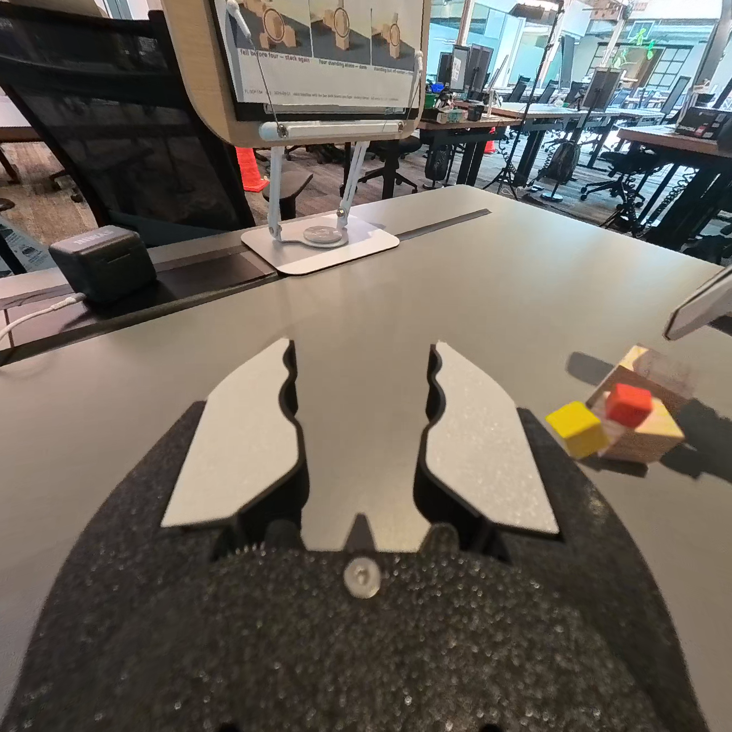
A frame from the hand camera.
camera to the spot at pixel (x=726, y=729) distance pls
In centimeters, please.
About 14.7 cm.
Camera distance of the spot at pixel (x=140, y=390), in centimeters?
26.3 cm, roughly.
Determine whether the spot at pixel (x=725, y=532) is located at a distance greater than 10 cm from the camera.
Yes
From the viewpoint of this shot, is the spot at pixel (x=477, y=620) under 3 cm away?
No
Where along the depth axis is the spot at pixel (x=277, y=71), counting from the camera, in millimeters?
Maybe 310 mm.
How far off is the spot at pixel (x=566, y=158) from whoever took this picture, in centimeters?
Approximately 394.9 cm.
